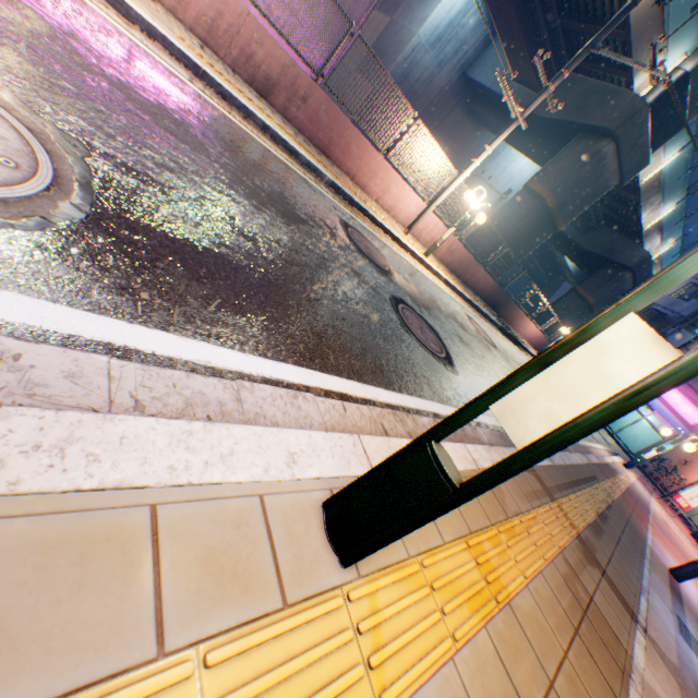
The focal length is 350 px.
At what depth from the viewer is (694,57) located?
1322 cm

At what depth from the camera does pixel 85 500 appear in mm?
827

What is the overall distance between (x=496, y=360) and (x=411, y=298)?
395cm

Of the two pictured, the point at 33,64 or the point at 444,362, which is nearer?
the point at 33,64

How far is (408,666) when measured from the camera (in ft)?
3.77

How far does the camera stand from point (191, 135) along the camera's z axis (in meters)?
3.62

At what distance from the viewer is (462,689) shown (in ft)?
4.09

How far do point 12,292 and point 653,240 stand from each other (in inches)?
1265

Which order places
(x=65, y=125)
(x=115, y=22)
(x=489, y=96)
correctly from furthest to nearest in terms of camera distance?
(x=489, y=96) → (x=115, y=22) → (x=65, y=125)

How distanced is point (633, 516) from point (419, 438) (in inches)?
328

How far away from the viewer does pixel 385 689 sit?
104 cm

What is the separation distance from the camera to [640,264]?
23906 millimetres

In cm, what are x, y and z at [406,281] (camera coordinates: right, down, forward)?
(115, -135, 702)

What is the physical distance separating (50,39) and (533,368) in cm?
419

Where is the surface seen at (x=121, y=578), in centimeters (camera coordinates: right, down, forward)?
(-51, 51, 78)

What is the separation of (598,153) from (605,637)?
1818 cm

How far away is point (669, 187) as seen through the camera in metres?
19.5

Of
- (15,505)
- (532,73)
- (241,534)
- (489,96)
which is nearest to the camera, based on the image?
(15,505)

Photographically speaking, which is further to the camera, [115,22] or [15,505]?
[115,22]

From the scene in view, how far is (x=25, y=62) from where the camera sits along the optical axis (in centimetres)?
228

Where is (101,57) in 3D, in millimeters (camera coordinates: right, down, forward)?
(-2314, -2733, 3270)

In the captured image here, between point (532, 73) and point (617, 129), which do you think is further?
point (532, 73)

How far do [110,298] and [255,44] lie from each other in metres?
7.77
